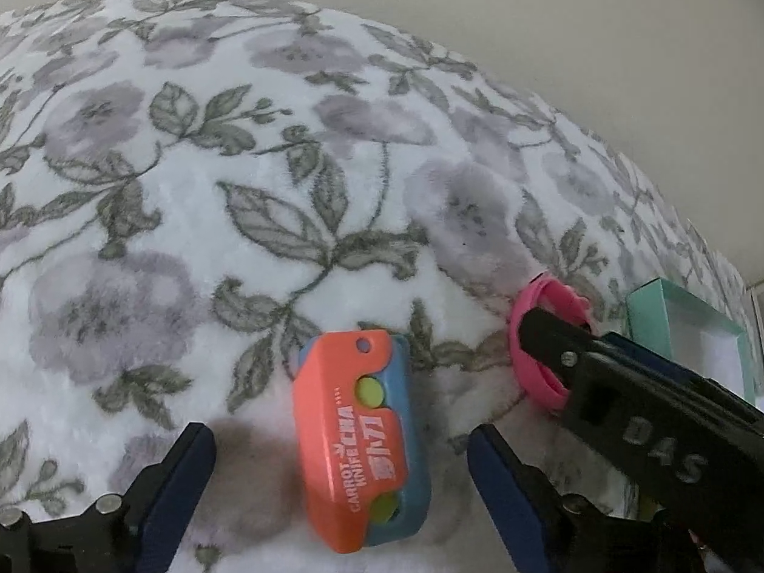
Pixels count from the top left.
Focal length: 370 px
[request] Measured side to side, is the orange toy knife located at (358, 447) larger than 20 millimetres? Yes or no?
[reply] yes
[request] Is the flowered blanket located at (98, 216) nearer to the camera than the orange toy knife located at (358, 447), or the other way round?
[reply] The orange toy knife.
